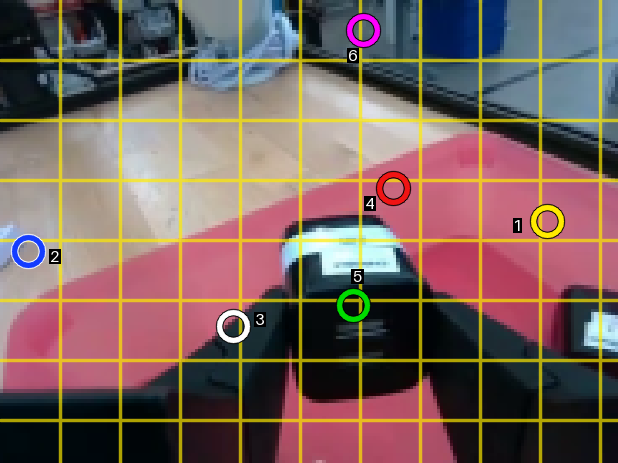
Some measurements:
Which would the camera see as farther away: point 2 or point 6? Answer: point 6
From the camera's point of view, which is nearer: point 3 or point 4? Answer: point 3
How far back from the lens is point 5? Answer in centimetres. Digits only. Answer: 9.1
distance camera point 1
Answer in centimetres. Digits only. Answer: 22.0
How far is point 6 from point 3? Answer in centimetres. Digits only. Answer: 401.3
